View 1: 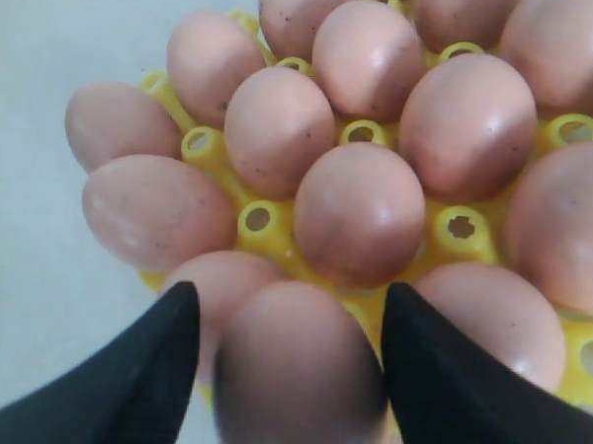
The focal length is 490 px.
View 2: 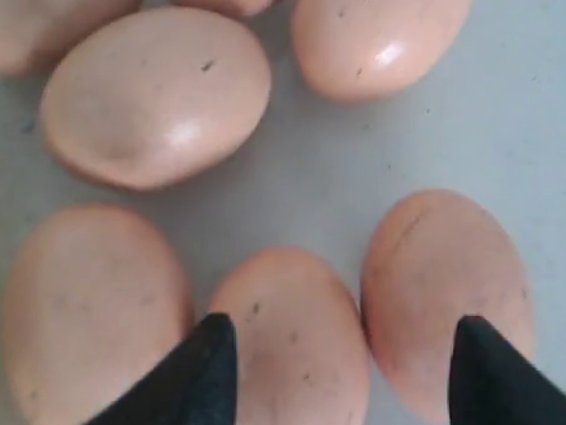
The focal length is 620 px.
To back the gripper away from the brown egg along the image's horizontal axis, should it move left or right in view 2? Right.
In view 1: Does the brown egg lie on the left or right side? Right.
